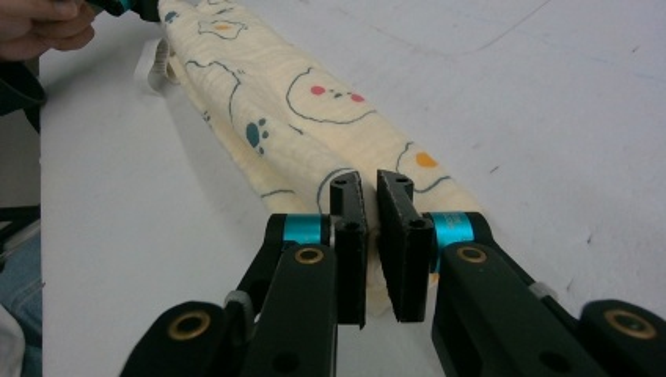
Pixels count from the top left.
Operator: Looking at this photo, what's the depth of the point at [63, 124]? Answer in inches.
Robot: around 12 in
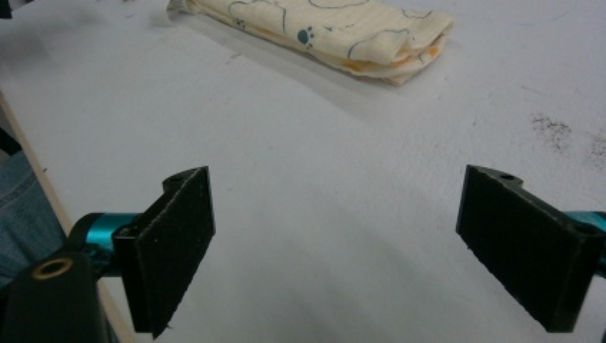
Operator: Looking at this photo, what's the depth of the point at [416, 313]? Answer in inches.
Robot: around 5 in
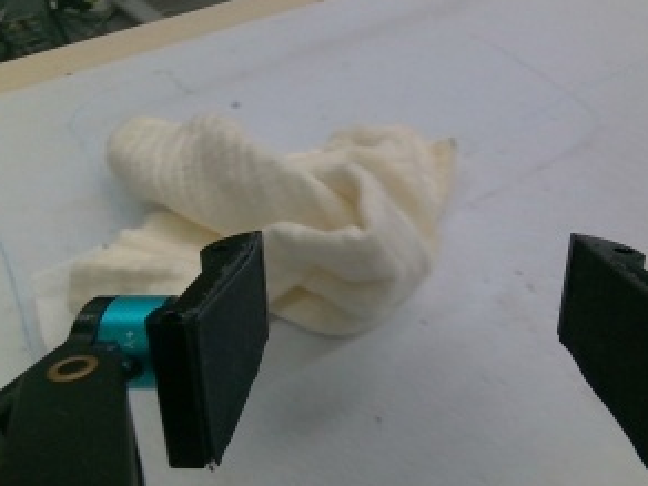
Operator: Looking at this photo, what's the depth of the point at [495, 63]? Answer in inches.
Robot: around 13 in
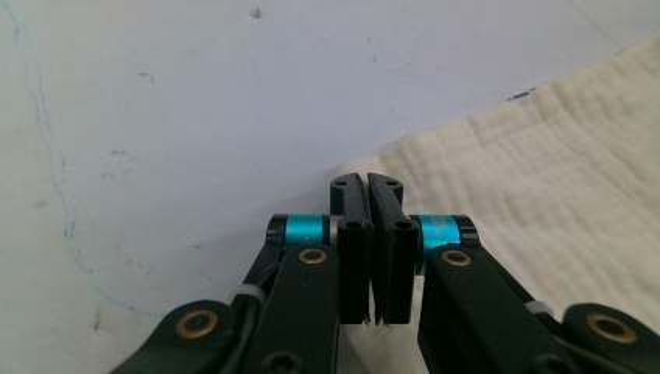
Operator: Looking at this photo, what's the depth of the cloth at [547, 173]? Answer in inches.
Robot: around 6 in
